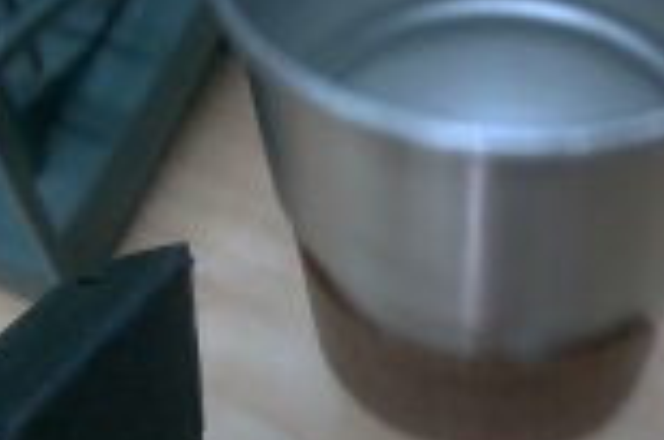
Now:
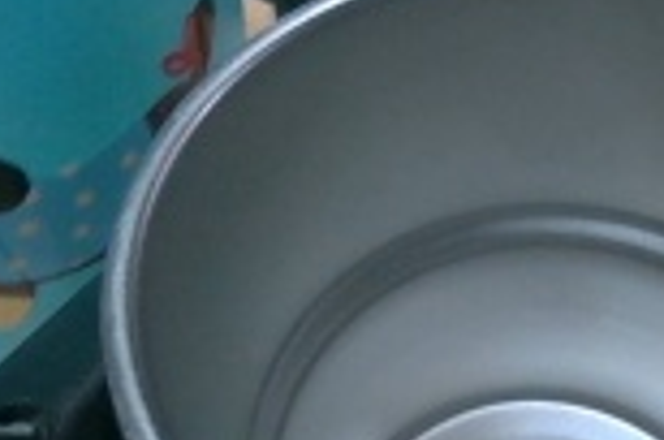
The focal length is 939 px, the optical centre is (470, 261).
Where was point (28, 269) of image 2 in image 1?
out of view
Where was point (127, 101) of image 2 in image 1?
out of view
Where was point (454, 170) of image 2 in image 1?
out of view
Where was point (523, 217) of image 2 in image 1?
out of view
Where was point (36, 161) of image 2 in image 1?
out of view
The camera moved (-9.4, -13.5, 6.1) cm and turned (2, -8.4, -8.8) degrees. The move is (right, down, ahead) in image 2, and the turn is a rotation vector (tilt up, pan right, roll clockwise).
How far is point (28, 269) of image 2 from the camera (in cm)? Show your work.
In image 1: out of view, so can't triangulate
Estimated depth ≈ 11.5 cm
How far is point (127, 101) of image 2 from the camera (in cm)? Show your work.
In image 1: out of view, so can't triangulate
Estimated depth ≈ 10.5 cm
